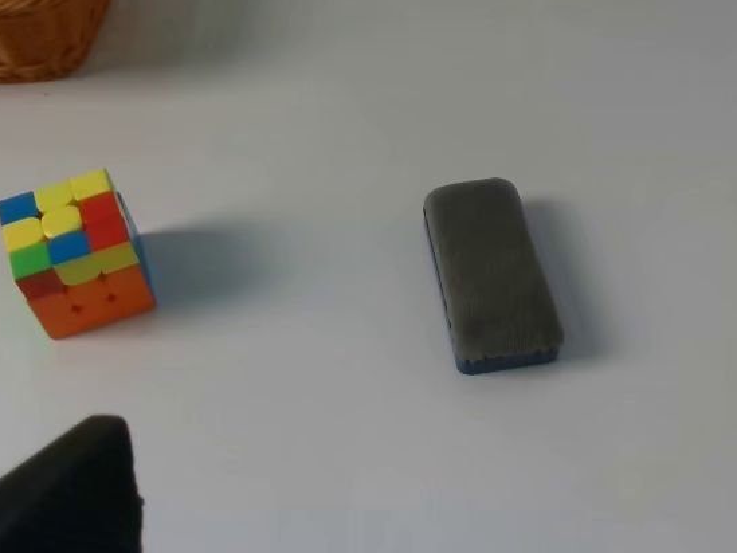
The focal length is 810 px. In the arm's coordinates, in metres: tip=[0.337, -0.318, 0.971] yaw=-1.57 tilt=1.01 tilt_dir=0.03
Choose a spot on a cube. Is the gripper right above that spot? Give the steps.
Cube: pixel (69, 231)
Going straight down, the gripper lands: below the image
Offset right in the image ≈ -0.180 m
Offset up in the image ≈ 0.186 m
Image right, in the arm's axes = (cos(yaw), sin(yaw)) = (cos(-1.57), sin(-1.57)) = (0.001, -1.000)
Image up, in the arm's axes = (-sin(yaw), cos(yaw)) = (1.000, 0.001)
Move = offset right * image right + offset up * image up = -0.180 * (0.001, -1.000) + 0.186 * (1.000, 0.001) = (0.186, 0.180) m
New position = tip + move = (0.337, -0.318) + (0.186, 0.180) = (0.523, -0.138) m
Length of the move = sqrt(0.186^2 + 0.180^2) = 0.259 m
Lined up (within 0.02 m)? 0.259 >= 0.02, so no
